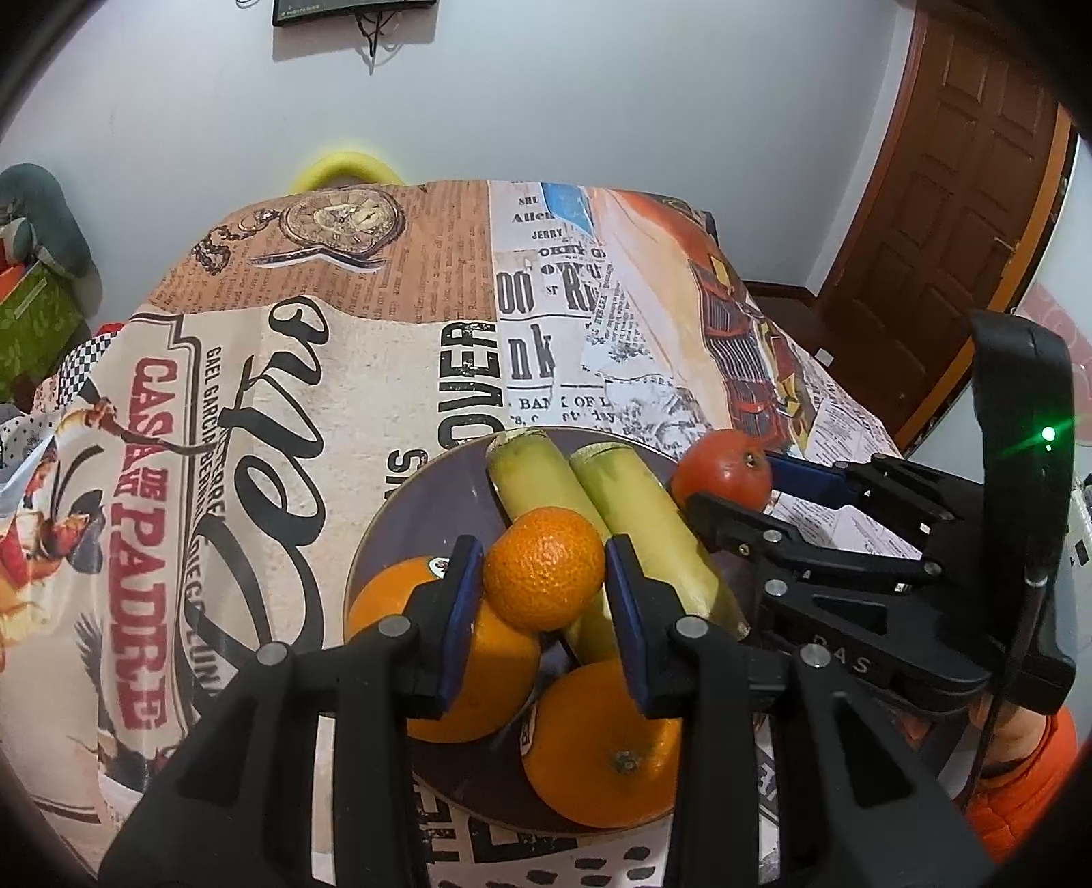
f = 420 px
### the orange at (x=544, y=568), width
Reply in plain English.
The width across the orange at (x=544, y=568) works out to 3.6 centimeters.

